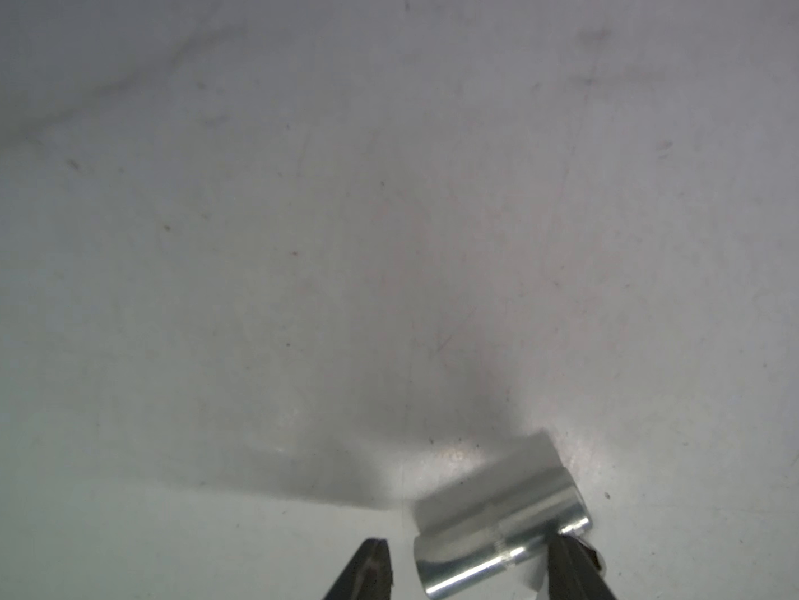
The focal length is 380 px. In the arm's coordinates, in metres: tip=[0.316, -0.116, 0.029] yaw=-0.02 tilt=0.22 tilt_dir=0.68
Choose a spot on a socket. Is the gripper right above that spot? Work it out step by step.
Socket: at (503, 535)
Spot straight below the gripper: (445, 502)
Gap right in the image ≈ 0.015 m
Gap up in the image ≈ -0.005 m
Image right, in the arm's axes = (cos(yaw), sin(yaw)) = (cos(-0.02), sin(-0.02)) = (1.000, -0.020)
Image up, in the arm's axes = (-sin(yaw), cos(yaw)) = (0.020, 1.000)
Move = gap right × image right + gap up × image up = 0.015 × (1.000, -0.020) + (-0.005) × (0.020, 1.000) = (0.015, -0.005) m
Target = tip + move = (0.316, -0.116) + (0.015, -0.005) = (0.331, -0.121) m
Length of the move = √(0.015² + (-0.005)²) = 0.016 m
Lined up (within 0.02 m)? 0.016 < 0.02, so yes
